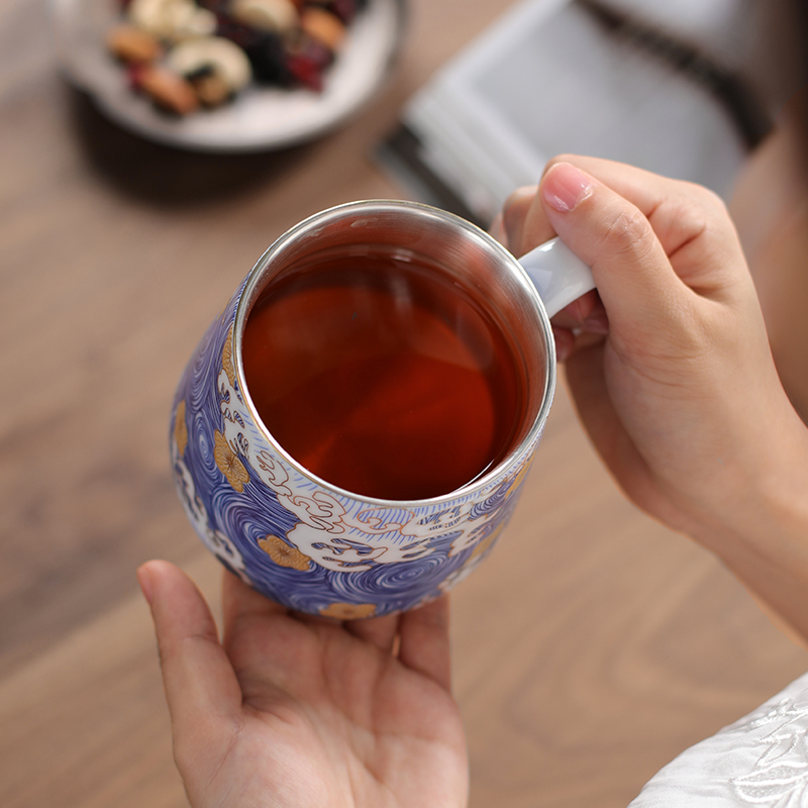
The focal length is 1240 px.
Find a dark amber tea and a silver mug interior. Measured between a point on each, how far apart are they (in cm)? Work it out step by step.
Dark amber tea: pixel (384, 375), depth ≈ 31.0 cm
Silver mug interior: pixel (451, 261), depth ≈ 30.7 cm
Gap in the image plane ≈ 3.3 cm
Depth gap = 31.0 - 30.7 = 0.3 cm
Straight-line distance = sqrt(gap in the image plane^2 + depth gap^2) = sqrt(3.3^2 + 0.3^2) = 3.3 cm
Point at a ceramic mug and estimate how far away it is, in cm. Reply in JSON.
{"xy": [330, 518], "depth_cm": 26.3}
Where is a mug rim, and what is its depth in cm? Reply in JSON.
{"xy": [475, 232], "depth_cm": 29.0}
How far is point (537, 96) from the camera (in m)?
0.477
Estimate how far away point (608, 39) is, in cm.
48.1
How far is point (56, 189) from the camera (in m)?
0.446
